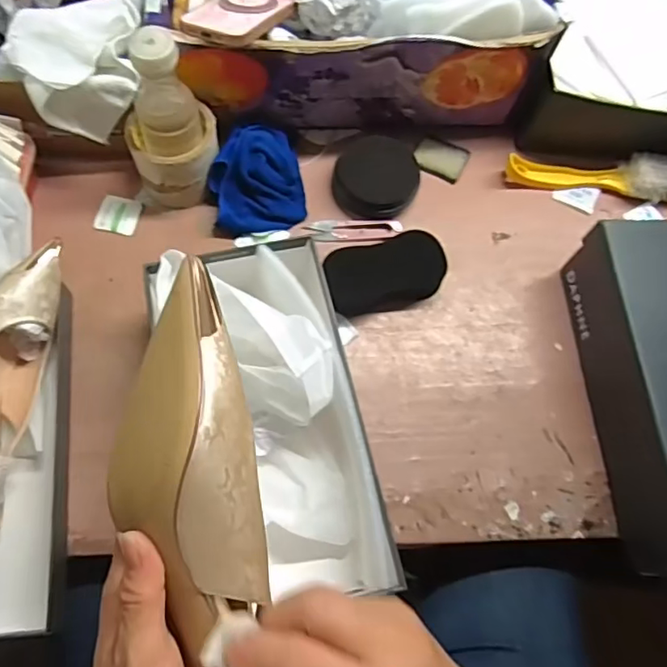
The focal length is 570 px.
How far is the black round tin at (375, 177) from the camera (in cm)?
61.8
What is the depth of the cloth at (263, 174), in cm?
60.9
